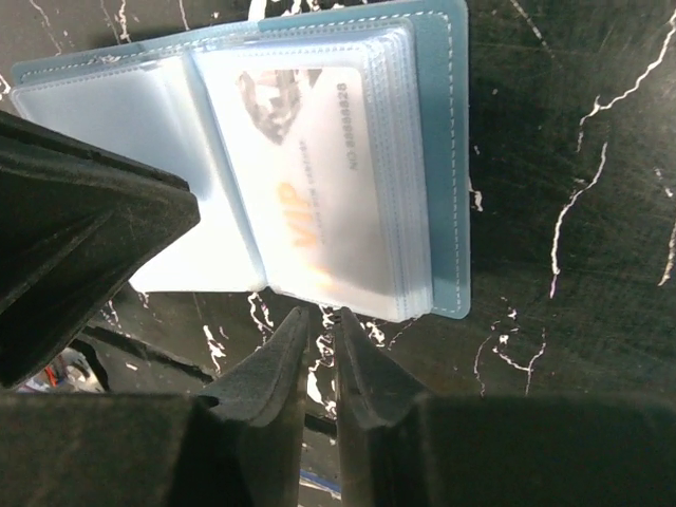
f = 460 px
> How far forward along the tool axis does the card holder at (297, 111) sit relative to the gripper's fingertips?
0.035 meters
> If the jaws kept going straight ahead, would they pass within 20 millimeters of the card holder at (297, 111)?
nope
